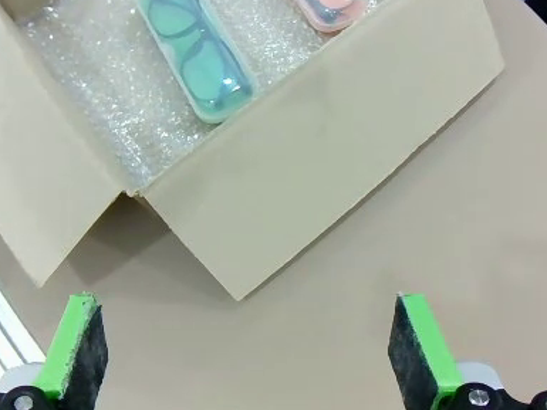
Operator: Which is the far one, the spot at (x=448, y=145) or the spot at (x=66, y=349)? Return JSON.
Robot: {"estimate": "spot at (x=448, y=145)"}
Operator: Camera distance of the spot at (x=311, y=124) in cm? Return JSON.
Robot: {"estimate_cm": 38}
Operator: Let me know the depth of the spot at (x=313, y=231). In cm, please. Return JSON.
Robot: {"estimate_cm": 41}
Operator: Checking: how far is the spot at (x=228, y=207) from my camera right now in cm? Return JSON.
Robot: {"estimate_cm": 37}
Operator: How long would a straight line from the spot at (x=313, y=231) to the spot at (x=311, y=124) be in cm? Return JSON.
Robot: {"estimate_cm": 9}
